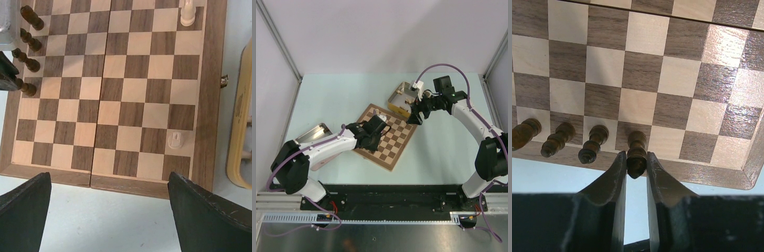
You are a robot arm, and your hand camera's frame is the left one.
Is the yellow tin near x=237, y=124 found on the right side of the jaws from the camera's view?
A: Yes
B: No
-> A
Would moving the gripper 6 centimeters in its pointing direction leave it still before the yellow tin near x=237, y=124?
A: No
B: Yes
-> B
